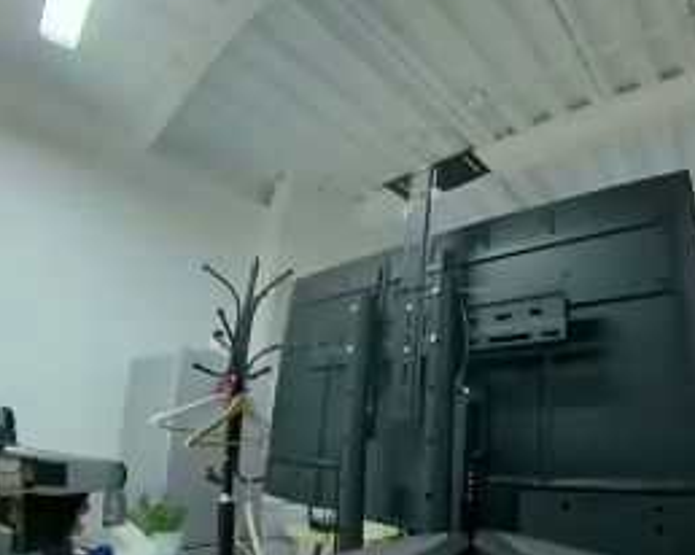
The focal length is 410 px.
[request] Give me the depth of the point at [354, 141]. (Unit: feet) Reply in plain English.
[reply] The z-distance from the camera to the point at [354, 141] is 8.7 feet.
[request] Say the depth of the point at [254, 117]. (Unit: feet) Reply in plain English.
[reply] The point at [254, 117] appears at a camera distance of 8.4 feet.
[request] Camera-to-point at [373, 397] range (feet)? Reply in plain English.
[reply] The depth of the point at [373, 397] is 2.9 feet.
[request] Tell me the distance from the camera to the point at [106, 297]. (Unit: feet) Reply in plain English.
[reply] The point at [106, 297] has a depth from the camera of 7.6 feet.
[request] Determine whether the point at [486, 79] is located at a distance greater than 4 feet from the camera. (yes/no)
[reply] yes
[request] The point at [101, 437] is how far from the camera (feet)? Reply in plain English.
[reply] By my estimate, the point at [101, 437] is 6.7 feet from the camera.
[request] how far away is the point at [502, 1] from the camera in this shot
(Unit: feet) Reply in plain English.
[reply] The camera sees the point at [502, 1] at a depth of 5.0 feet.
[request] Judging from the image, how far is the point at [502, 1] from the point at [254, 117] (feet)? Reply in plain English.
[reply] distance from the point at [502, 1] to the point at [254, 117] is roughly 5.2 feet
